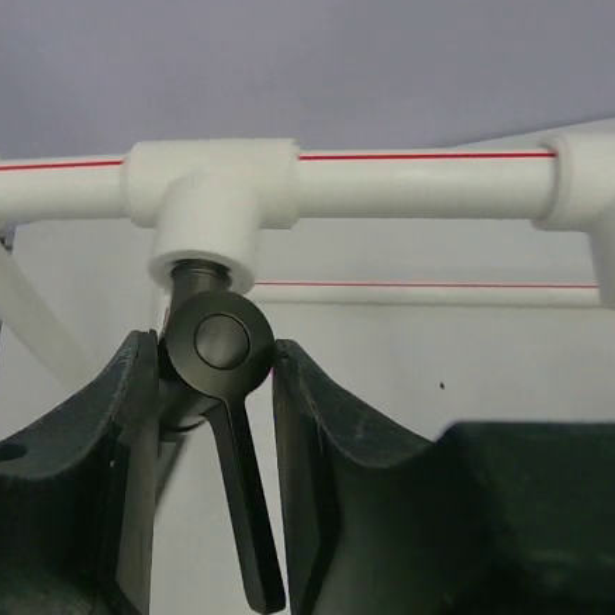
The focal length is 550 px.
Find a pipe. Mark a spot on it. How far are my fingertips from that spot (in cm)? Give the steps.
Where the fingertips would meet: pixel (221, 348), depth ≈ 14.9 cm
Pipe: pixel (346, 185), depth ≈ 18.6 cm
Forward = object depth - fingertip depth = 18.6 - 14.9 = 3.7 cm
Right of the fingertips ≈ 4.1 cm
Down from the fingertips ≈ -5.0 cm
Total distance = √(forward² + right² + down²) = √(3.7² + 4.1² + (-5.0)²) = 7.4 cm
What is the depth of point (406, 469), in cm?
4.5
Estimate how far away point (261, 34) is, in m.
0.562
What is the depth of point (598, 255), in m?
0.178
